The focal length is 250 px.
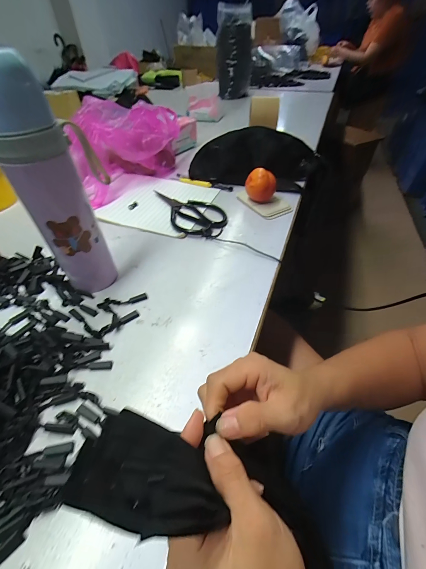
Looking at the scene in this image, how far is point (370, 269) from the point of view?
1.95 metres

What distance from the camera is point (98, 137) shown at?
0.48m

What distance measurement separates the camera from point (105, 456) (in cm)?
11.4

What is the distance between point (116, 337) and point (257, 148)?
47.1cm

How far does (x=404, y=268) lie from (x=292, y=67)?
5.161 ft

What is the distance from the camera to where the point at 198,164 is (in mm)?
546

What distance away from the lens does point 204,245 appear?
41.8cm

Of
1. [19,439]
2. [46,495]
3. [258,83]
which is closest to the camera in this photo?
[46,495]

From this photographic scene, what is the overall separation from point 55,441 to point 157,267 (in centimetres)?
23.8

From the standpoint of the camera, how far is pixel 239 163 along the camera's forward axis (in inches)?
21.39

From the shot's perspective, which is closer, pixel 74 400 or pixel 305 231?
pixel 74 400

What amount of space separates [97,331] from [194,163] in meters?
0.41

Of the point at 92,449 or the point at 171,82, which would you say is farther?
the point at 171,82

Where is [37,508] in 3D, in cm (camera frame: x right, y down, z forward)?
(-13.3, 17.0, 19.2)

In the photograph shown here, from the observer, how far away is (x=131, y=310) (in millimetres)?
325

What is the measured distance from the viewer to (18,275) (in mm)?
368

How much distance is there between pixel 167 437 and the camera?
144 millimetres

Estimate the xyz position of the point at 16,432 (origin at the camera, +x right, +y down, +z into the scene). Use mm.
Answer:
(-172, 129, 222)

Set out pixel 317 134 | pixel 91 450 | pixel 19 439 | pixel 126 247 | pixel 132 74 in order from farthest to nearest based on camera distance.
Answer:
pixel 317 134
pixel 132 74
pixel 126 247
pixel 19 439
pixel 91 450

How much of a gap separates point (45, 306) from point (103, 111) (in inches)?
16.15

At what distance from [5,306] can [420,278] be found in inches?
92.52

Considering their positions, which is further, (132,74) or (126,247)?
(132,74)

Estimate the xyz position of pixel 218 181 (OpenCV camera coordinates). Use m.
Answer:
(0.012, -0.222, 0.548)
